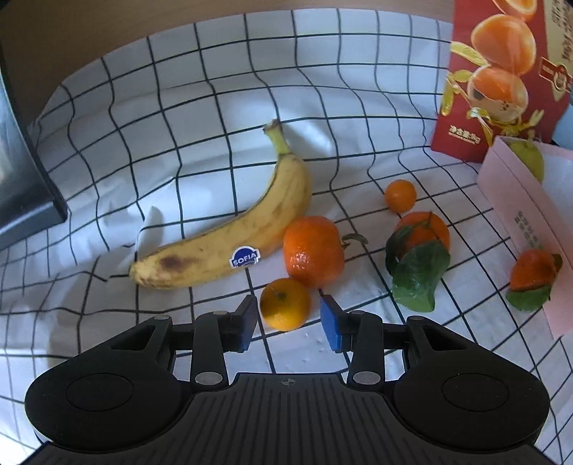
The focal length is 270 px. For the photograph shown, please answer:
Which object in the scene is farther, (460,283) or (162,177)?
(162,177)

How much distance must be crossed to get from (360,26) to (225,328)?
0.298 meters

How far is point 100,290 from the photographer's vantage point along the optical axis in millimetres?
170

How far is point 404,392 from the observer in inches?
2.09

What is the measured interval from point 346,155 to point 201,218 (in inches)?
5.53

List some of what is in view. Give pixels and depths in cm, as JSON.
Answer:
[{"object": "blue sticker", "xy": [245, 257], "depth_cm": 18.5}, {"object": "bigger bright orange mandarin", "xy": [313, 250], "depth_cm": 16.3}, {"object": "small yellow-orange citrus fruit", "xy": [285, 304], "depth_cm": 15.4}, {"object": "tiny round orange fruit", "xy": [400, 195], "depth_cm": 21.4}]

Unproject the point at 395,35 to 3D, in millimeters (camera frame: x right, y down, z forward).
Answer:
(122, -227, 221)

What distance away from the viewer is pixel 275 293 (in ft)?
0.511

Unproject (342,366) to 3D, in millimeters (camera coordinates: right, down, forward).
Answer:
(36, 83, 154)

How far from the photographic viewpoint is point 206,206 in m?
0.212

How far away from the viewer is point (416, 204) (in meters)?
0.235

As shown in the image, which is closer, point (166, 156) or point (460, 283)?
point (460, 283)

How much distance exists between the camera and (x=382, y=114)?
0.250 metres

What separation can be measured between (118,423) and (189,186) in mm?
194

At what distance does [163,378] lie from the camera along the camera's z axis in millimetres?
57

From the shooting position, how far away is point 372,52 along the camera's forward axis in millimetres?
236

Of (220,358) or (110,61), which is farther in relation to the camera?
(110,61)

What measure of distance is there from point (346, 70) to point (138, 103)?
0.215 meters
